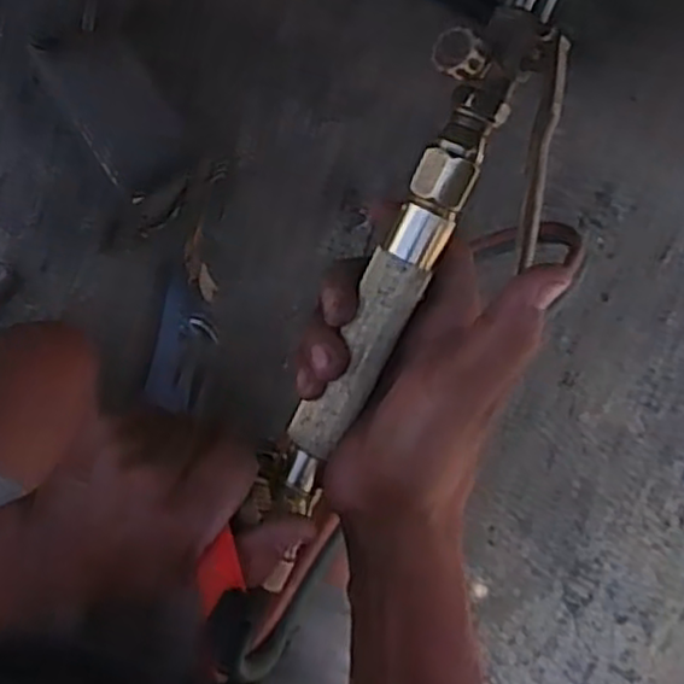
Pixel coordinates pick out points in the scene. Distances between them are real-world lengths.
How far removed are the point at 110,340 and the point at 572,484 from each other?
507 millimetres

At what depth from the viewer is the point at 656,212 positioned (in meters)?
1.002

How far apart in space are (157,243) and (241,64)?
0.251 meters

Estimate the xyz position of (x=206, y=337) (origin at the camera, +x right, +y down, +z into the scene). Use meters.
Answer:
(-0.148, -0.007, 0.881)

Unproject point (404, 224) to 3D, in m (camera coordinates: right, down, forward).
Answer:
(0.028, -0.056, 0.386)

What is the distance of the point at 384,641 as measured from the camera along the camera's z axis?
1.313 ft

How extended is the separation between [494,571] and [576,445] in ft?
0.516

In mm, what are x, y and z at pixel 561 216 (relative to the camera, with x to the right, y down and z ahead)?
(249, -152, 992)

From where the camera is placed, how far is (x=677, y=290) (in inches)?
39.44

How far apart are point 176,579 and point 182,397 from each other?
49.6cm

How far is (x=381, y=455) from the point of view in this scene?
368 millimetres

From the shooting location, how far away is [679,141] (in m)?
1.019

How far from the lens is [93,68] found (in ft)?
2.663

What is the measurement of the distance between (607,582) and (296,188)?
51.4cm

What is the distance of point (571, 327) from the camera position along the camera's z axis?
3.162ft

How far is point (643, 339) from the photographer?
983 millimetres

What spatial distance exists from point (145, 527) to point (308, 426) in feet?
0.293

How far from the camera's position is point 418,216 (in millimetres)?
385
